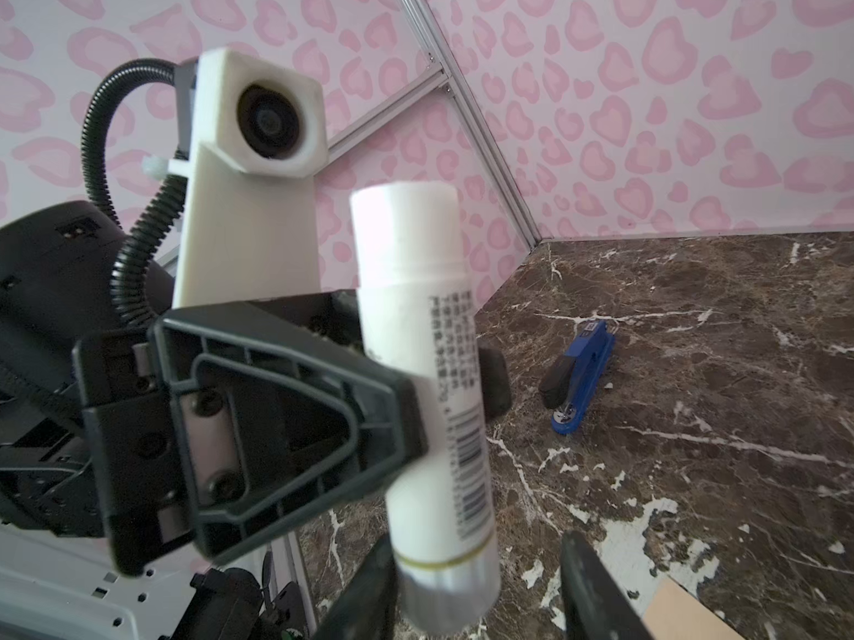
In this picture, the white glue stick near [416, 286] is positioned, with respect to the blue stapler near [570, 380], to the left.
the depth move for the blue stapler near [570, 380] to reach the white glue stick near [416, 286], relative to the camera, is closer
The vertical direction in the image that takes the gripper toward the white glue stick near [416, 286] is up.
